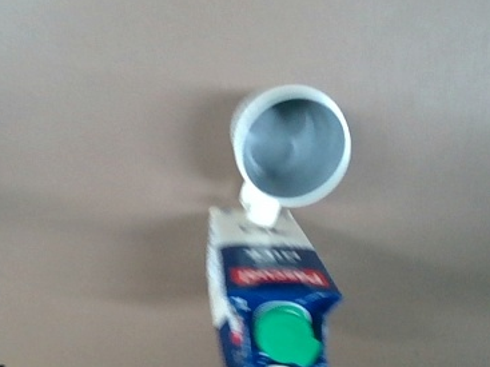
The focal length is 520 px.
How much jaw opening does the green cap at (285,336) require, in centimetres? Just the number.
3.7
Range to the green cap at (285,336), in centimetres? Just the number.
29.6
